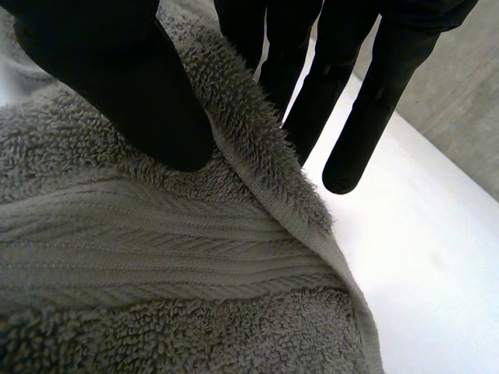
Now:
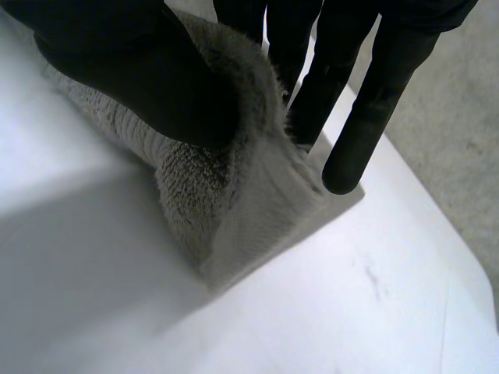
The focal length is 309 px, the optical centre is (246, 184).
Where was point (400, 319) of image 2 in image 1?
out of view
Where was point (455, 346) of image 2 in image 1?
out of view
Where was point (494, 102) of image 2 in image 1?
out of view
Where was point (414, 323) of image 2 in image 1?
out of view
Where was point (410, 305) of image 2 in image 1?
out of view
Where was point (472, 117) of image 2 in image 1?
out of view
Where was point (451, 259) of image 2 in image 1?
out of view
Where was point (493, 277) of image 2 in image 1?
out of view
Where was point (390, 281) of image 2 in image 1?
out of view
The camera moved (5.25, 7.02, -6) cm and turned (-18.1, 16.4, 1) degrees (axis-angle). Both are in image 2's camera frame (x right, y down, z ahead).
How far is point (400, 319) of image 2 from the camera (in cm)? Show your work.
In image 1: out of view, so can't triangulate
Depth ≈ 29.7 cm
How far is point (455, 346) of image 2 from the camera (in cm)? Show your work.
In image 1: out of view, so can't triangulate
Depth ≈ 34.5 cm
